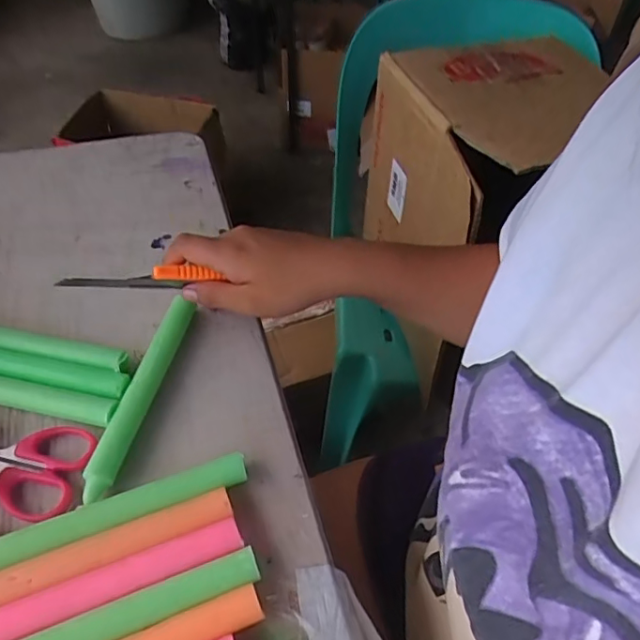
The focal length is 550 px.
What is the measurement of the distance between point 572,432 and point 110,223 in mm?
427

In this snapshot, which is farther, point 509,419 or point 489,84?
point 489,84

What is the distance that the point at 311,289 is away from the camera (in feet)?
1.30

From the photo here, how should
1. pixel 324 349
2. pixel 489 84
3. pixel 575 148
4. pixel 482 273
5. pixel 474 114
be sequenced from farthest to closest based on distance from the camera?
1. pixel 324 349
2. pixel 489 84
3. pixel 474 114
4. pixel 482 273
5. pixel 575 148

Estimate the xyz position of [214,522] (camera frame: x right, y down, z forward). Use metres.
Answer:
(-0.062, 0.119, 0.323)

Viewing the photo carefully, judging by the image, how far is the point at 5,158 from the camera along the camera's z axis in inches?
21.84

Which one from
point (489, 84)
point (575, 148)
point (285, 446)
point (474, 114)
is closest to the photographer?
point (575, 148)

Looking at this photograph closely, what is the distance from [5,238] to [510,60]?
682mm

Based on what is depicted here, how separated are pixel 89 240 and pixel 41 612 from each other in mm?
313

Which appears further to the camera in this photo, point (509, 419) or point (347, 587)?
point (347, 587)

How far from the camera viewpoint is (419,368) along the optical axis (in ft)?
2.51

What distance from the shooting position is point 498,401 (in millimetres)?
282

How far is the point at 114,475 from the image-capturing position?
1.117 ft

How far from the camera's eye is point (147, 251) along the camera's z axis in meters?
0.50

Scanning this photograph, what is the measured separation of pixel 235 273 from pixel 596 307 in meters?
0.24

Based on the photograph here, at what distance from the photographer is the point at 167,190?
553 mm

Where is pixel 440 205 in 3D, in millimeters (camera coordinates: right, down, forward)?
(139, -132, 632)

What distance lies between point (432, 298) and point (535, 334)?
15.9cm

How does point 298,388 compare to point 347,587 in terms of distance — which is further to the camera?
point 298,388

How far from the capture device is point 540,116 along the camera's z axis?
23.73 inches

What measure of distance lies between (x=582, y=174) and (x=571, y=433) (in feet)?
0.40

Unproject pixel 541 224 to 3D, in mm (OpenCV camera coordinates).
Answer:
(112, -48, 276)

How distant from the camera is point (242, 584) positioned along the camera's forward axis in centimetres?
30.4
